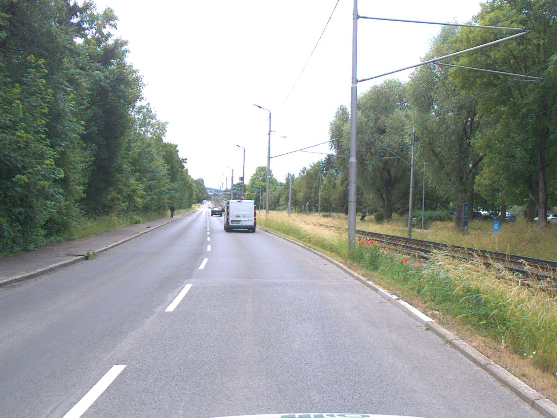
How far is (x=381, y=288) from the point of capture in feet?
33.9

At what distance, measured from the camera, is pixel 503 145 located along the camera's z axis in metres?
34.5

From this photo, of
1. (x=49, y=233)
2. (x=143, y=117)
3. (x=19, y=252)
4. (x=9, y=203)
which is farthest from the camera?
(x=143, y=117)

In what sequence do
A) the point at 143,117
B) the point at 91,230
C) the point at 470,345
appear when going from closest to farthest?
1. the point at 470,345
2. the point at 91,230
3. the point at 143,117

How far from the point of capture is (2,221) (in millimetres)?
14919

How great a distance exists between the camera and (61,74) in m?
19.6

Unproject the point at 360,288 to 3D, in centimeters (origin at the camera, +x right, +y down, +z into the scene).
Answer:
(160, 147, 1089)

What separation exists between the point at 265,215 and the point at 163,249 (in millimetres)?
19874

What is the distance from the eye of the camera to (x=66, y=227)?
926 inches

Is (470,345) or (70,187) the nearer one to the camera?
(470,345)

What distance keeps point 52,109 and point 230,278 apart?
10675 mm

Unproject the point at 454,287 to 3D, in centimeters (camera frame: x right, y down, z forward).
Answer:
(293, 125, 931)

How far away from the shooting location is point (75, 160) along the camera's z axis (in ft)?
75.4

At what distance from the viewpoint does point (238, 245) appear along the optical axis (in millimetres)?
22808

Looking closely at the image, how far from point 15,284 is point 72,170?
12.7 meters

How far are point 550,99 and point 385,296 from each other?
93.7 ft

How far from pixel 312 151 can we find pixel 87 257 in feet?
90.3

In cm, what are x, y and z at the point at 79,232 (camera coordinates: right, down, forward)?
(-855, 95, 2445)

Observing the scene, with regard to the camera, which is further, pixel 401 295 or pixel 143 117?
pixel 143 117

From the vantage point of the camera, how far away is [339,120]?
2973 inches

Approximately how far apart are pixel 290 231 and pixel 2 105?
17247mm

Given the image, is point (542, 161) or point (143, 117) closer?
point (542, 161)

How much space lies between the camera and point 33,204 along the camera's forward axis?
1687 centimetres
